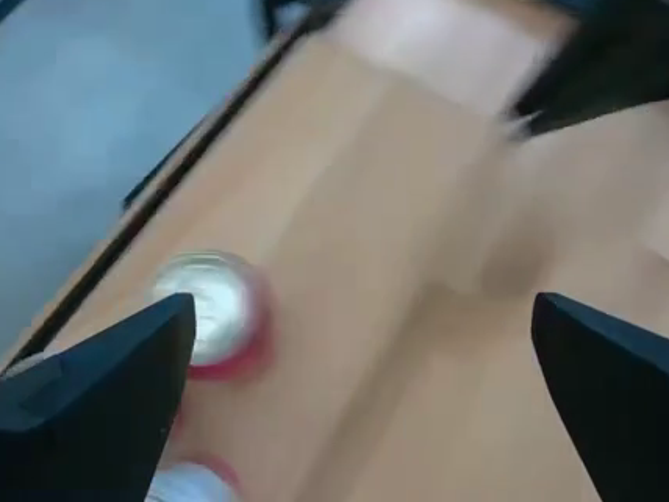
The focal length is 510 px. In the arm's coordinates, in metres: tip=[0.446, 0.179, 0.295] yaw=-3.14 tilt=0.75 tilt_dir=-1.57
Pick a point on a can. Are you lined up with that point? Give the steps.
Can: at (210, 274)
Going straight down, the gripper lands at: (327, 401)
Gap right in the picture ≈ -0.060 m
Gap up in the picture ≈ 0.050 m
Picture right, in the arm's axes = (cos(yaw), sin(yaw)) = (cos(-3.14), sin(-3.14)) = (-1.000, -0.002)
Picture up, in the arm's axes = (-sin(yaw), cos(yaw)) = (0.002, -1.000)
Move = gap right · picture right + gap up · picture up = -0.060 · (-1.000, -0.002) + 0.050 · (0.002, -1.000) = (0.060, -0.050) m
Target = tip + move = (0.446, 0.179) + (0.060, -0.050) = (0.506, 0.129) m
Distance to move = √(0.060² + (-0.050)²) = 0.078 m
Lined up (within 0.02 m)? 0.078 ≥ 0.02, so no
